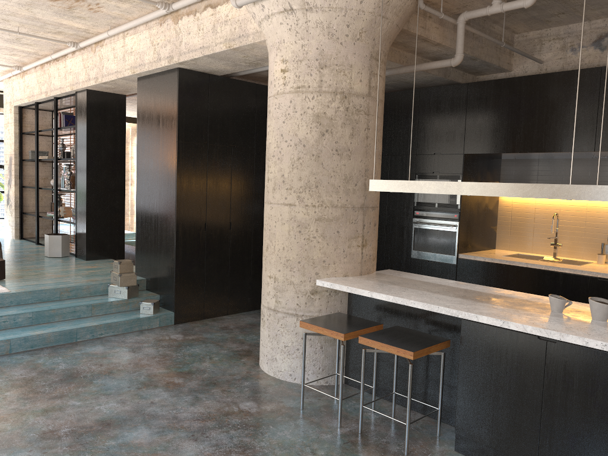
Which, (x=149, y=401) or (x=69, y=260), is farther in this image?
(x=69, y=260)

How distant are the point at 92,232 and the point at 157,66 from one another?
3.12 m

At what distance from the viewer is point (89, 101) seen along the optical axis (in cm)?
783

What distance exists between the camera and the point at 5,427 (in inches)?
142

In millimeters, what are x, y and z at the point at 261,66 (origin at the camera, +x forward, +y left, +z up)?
(5865, 473, 1796)

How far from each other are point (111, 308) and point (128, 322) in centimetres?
37

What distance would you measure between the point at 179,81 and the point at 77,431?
396cm

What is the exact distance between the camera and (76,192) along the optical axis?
26.9 feet

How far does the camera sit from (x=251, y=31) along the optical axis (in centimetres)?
487

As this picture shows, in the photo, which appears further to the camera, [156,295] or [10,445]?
[156,295]

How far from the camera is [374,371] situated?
4026 millimetres

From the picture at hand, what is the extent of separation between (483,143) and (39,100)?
7.48m

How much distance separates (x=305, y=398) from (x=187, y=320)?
2591mm

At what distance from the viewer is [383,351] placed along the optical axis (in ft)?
12.0

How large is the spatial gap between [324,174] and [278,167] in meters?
0.43

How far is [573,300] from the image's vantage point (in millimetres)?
5527

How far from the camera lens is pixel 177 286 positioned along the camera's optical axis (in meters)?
6.28

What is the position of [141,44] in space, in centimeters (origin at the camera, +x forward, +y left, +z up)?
(639, 198, 223)

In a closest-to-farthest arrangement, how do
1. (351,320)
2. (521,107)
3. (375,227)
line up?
1. (351,320)
2. (375,227)
3. (521,107)

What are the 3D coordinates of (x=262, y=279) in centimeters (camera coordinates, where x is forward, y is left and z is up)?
(493, 39, -49)

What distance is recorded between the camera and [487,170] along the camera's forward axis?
6.82 meters

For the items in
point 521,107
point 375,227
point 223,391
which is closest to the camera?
point 223,391
